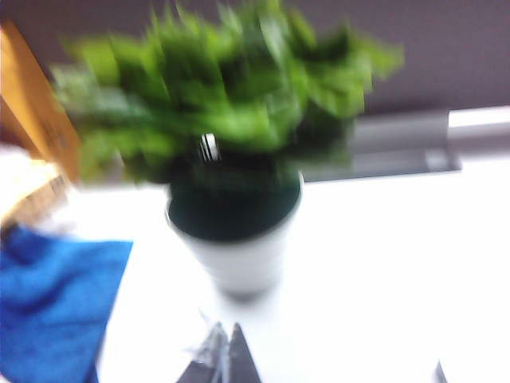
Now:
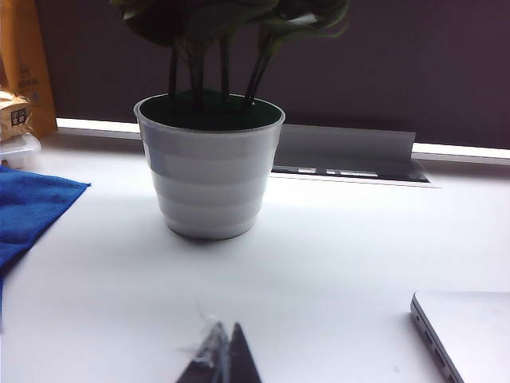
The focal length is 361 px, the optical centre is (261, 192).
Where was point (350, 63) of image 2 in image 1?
hidden
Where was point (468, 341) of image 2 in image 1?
out of view
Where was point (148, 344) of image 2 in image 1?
out of view
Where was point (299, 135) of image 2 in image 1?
hidden
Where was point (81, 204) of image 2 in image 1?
[135, 268]
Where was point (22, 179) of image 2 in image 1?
[80, 250]
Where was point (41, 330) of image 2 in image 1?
out of view
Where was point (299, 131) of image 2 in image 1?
hidden
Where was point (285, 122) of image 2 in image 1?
hidden
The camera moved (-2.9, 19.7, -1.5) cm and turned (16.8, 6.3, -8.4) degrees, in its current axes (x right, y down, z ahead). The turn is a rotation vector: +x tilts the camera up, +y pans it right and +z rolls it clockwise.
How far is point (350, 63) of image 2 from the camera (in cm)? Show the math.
Match in image 1: hidden, so can't triangulate
Depth ≈ 63.1 cm
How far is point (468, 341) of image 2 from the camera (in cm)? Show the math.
Match in image 1: out of view, so can't triangulate
Depth ≈ 27.2 cm
